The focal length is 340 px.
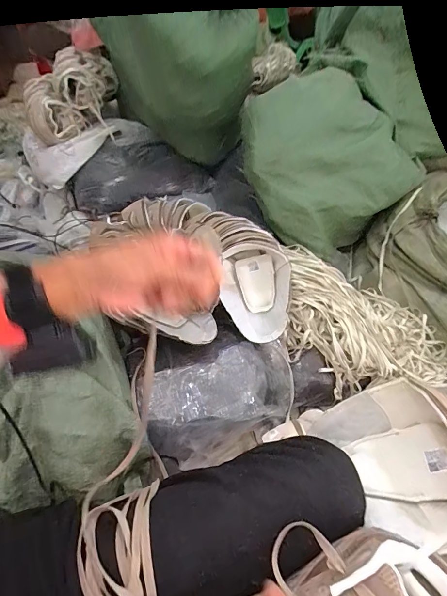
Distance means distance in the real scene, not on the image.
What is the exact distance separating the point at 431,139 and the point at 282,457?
119.5 cm

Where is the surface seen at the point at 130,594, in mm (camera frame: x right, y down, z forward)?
(-78, 250, 284)

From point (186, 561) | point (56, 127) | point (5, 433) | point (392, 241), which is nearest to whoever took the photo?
point (186, 561)

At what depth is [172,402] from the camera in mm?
661

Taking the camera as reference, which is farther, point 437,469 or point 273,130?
point 273,130

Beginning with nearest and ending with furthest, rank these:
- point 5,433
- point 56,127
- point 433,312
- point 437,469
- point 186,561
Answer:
point 186,561 → point 437,469 → point 5,433 → point 433,312 → point 56,127

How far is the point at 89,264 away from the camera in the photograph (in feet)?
0.950

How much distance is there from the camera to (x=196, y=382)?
26.78 inches

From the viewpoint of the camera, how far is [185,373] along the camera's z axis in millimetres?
685

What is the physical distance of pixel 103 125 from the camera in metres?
1.130

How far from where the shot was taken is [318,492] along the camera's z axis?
12.07 inches

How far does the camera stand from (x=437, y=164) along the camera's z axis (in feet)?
3.700

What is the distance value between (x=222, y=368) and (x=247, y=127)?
2.241 ft

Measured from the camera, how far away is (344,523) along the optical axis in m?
0.307

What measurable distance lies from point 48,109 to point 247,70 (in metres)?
0.688

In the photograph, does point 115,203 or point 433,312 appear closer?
point 433,312

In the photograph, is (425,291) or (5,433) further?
(425,291)

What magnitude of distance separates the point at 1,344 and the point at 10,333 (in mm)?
13

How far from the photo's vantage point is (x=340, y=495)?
12.02 inches

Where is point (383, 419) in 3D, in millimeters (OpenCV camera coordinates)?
(203, 155, 429)

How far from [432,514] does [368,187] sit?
79.4 centimetres

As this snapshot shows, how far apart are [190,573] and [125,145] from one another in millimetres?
1249

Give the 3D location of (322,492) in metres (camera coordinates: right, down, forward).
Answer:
(0.090, 0.176, 0.306)
